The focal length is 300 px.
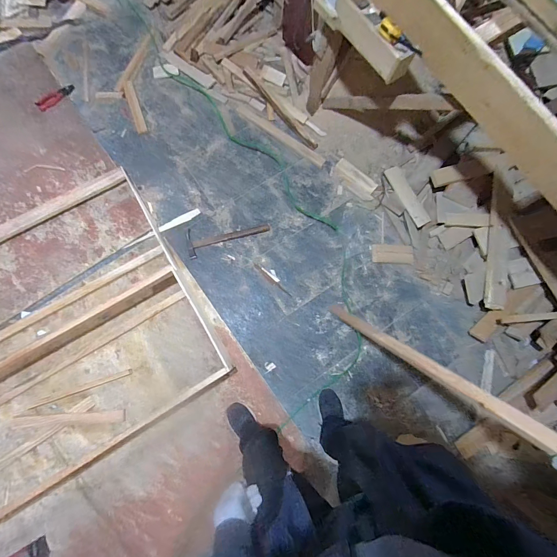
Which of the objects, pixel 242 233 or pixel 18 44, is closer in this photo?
pixel 242 233

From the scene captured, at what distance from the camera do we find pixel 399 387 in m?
1.351

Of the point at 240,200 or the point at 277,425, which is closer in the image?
the point at 277,425

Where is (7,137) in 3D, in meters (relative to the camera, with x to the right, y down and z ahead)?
(-1.372, -0.717, 1.533)

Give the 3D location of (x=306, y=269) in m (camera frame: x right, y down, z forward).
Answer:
(0.131, -0.045, 1.442)

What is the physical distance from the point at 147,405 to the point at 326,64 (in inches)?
68.18

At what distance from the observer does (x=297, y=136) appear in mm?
1586

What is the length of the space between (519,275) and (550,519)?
0.983 metres

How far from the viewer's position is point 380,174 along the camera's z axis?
1.523 metres

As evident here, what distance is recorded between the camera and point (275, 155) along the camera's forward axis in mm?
1577

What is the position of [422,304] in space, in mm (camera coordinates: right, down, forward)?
(668, 123, 1408)

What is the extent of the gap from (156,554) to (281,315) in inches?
42.72

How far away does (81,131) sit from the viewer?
1.540 m

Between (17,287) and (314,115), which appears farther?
(314,115)

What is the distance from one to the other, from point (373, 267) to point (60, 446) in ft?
5.102

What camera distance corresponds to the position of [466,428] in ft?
4.275

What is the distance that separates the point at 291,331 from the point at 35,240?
124.1 centimetres

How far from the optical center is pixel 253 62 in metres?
1.672

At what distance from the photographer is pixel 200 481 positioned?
124.4 cm

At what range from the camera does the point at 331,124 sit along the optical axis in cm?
157.4

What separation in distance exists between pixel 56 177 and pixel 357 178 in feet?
4.860
